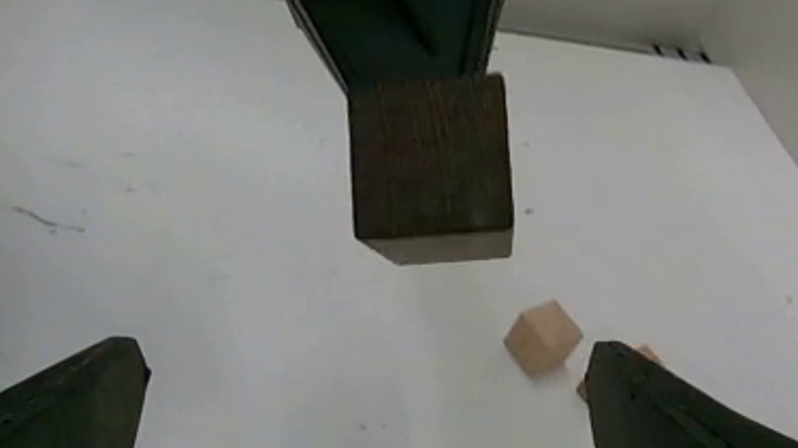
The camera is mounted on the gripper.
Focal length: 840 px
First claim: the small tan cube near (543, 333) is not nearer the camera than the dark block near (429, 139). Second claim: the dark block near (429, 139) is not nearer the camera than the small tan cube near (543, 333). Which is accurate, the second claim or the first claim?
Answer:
the first claim
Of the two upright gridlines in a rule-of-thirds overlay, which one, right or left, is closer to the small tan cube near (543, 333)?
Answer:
right
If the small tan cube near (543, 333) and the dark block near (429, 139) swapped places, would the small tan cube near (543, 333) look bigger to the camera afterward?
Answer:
yes
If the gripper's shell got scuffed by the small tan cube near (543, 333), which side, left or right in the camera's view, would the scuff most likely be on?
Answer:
right
